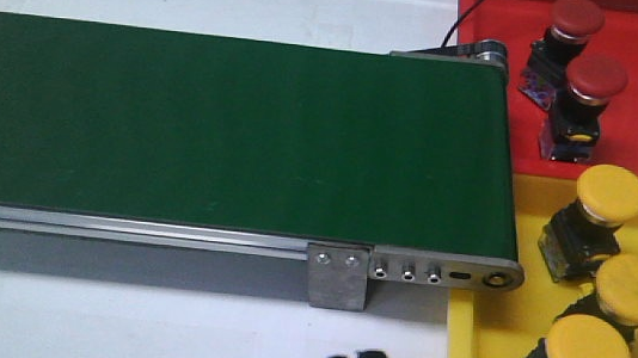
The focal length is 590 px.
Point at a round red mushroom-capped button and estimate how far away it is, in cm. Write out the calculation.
Location: (576, 17)
Endpoints: (552, 17), (603, 17)
Apparent size = 603 - 552 = 51 px
Real size ≈ 3.5 cm
Depth = focal length * real size / apparent size = 590 * 3.5 / 51 = 40.5 cm
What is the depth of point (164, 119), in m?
0.343
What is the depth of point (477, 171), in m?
0.337
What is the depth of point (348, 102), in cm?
36.0
